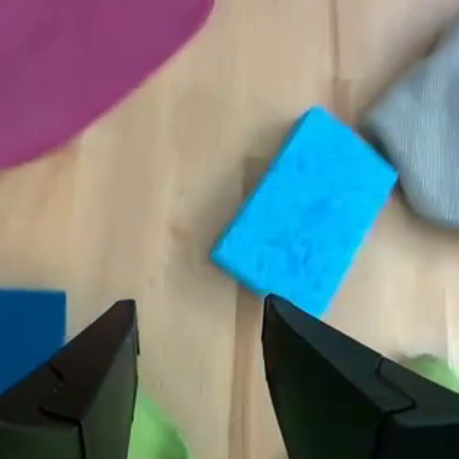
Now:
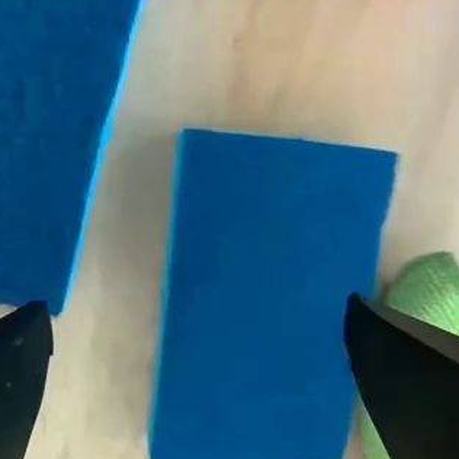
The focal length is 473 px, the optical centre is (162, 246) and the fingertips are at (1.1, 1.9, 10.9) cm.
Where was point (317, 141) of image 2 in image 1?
[10, 290]
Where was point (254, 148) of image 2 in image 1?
out of view
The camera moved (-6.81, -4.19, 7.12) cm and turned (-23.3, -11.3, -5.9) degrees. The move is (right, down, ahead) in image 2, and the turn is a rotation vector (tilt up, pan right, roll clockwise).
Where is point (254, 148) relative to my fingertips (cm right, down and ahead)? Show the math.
Match in image 1: out of view, so can't triangulate
Depth by eye: about 13.7 cm
Right of the camera = (x - centre x) * depth / focal length = (254 - 162) * 13.7 / 473 = 2.7 cm
Down from the camera = (y - centre y) * depth / focal length = (148 - 246) * 13.7 / 473 = -2.8 cm
Offset = (right, down, depth) - fingertips = (2.7, -2.8, 13.7) - (1.1, 1.9, 10.9) = (1.6, -4.7, 2.8) cm
Between the fingers? no
